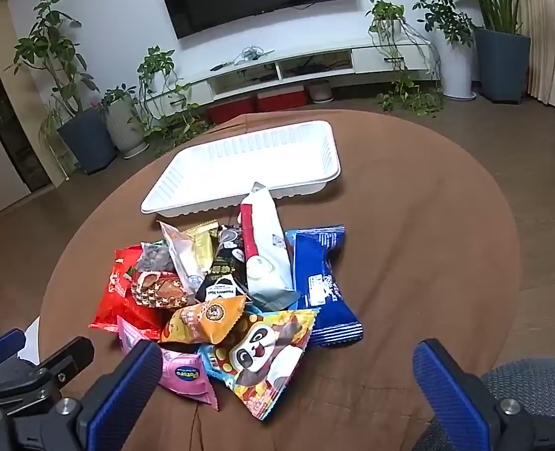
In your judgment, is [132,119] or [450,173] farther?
[132,119]

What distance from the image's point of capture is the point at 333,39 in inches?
76.89

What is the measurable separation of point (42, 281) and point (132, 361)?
189.8cm

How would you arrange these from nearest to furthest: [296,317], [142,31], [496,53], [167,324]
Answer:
[296,317], [167,324], [496,53], [142,31]

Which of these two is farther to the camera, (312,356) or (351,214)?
(351,214)

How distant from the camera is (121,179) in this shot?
2081 millimetres

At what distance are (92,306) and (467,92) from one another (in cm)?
242.8

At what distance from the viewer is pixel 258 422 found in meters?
0.19

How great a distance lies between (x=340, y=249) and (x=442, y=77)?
7.078 feet

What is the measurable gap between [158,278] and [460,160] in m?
0.42

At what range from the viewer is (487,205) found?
297 millimetres

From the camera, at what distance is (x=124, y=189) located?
0.59 metres

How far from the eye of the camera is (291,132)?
20.53 inches

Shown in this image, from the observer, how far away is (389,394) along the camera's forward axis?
18.0 centimetres

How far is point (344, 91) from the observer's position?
6.886 ft

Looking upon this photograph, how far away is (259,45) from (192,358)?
2.36m

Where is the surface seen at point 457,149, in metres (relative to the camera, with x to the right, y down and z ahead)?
(0.279, -0.125, 0.407)

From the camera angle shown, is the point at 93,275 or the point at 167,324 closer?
the point at 167,324

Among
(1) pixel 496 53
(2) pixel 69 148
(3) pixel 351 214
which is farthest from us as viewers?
(2) pixel 69 148

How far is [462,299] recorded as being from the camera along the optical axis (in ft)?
0.72

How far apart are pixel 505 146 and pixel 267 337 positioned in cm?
173.5

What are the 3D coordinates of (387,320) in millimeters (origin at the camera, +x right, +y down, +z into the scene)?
(89, 76, 228)

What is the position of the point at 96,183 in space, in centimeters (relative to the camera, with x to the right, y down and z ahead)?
(-149.9, -37.4, 220.4)
